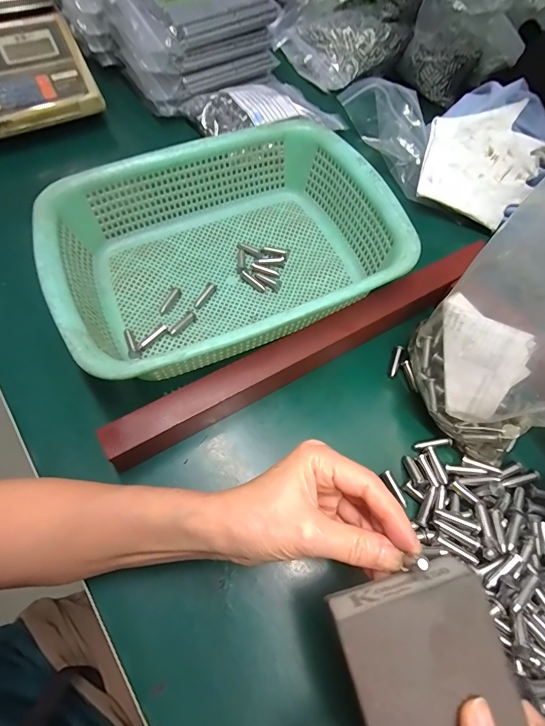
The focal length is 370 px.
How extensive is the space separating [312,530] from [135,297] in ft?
0.92

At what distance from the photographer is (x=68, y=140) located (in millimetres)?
486

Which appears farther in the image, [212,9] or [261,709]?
[212,9]

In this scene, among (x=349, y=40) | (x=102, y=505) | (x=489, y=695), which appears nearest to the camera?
(x=489, y=695)

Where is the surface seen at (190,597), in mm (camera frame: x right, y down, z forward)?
(-57, 161, 253)

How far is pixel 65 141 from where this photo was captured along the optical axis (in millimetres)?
484

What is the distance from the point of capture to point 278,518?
19.5cm

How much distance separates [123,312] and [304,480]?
24.5cm

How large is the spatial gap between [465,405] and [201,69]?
0.52 meters

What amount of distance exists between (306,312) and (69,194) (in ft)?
0.79

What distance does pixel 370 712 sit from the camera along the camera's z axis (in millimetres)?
159

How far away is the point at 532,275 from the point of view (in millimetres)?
228

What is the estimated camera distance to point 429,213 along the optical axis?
45.5 cm

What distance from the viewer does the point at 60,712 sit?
0.30m

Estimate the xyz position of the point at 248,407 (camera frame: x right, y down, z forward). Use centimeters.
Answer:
(-2.1, 3.9, 32.3)

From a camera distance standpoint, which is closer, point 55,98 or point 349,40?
point 55,98

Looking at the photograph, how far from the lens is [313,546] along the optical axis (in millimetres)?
187

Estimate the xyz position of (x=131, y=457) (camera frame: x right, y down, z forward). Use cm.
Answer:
(-10.5, 7.0, 27.4)

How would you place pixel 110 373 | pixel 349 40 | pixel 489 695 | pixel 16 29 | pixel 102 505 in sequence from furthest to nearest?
pixel 349 40
pixel 16 29
pixel 110 373
pixel 102 505
pixel 489 695

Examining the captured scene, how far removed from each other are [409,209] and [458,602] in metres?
0.43

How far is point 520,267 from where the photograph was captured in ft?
0.77

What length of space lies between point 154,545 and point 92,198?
306 millimetres

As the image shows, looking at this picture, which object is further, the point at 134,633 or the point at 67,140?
the point at 67,140
